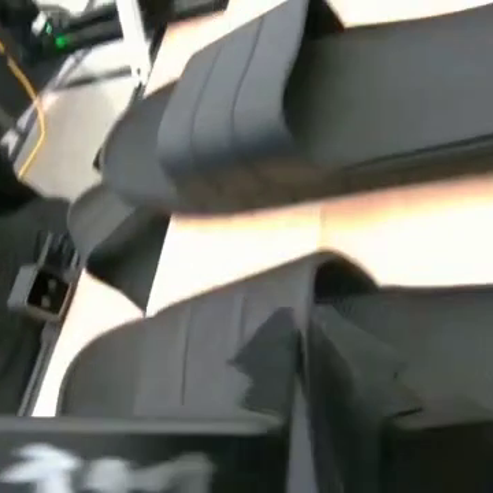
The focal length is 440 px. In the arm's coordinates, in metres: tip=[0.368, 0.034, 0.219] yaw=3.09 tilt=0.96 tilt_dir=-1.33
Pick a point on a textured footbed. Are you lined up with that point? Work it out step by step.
Textured footbed: at (477, 89)
Spot straight below the gripper: (345, 374)
Error right in the picture ≈ 0.066 m
Error up in the picture ≈ 0.107 m
Picture right, in the arm's axes = (cos(yaw), sin(yaw)) = (cos(3.09), sin(3.09)) = (-0.999, 0.052)
Picture up, in the arm's axes = (-sin(yaw), cos(yaw)) = (-0.052, -0.999)
Move = error right × picture right + error up × picture up = 0.066 × (-0.999, 0.052) + 0.107 × (-0.052, -0.999) = (-0.071, -0.103) m
New position = tip + move = (0.368, 0.034) + (-0.071, -0.103) = (0.297, -0.069) m
Length of the move = √((-0.071)² + (-0.103)²) = 0.125 m
Lined up (within 0.02 m)? 0.125 ≥ 0.02, so no
